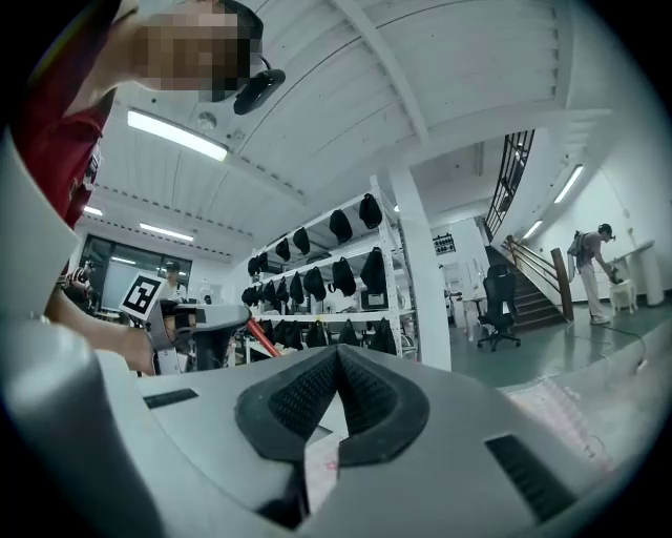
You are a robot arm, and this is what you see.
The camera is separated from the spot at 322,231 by 161.5 centimeters.
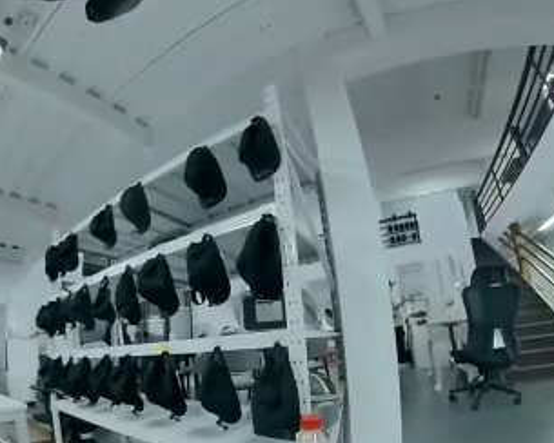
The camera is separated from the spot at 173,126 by 237.9 centimeters.
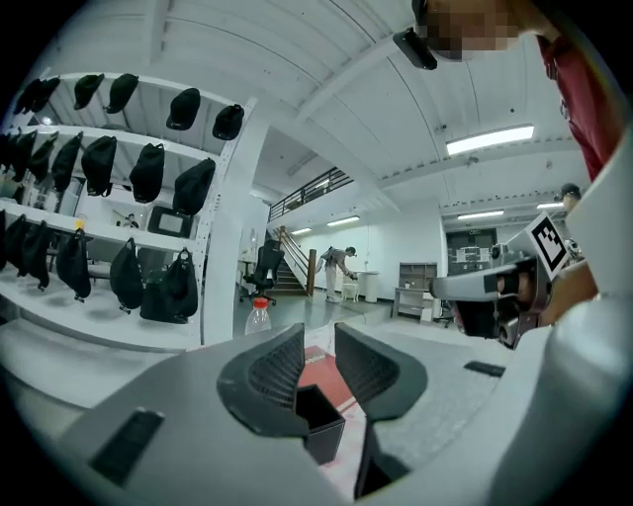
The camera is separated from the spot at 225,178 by 98.2 centimeters.
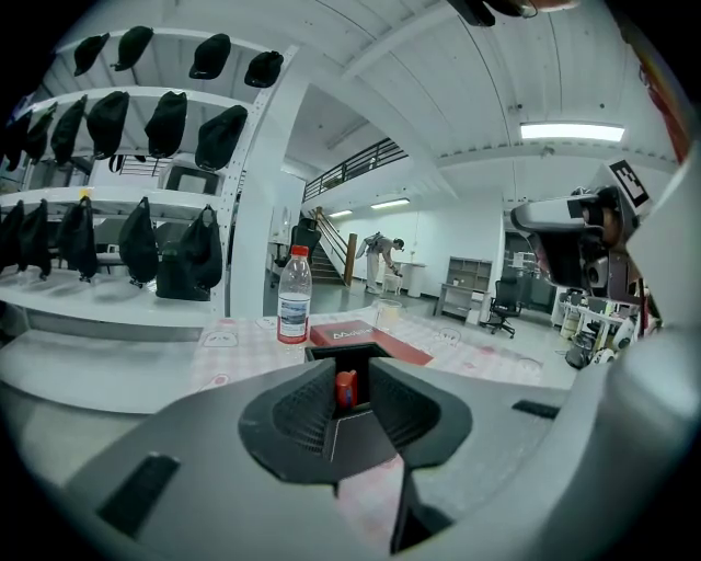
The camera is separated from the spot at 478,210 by 284.7 centimeters.
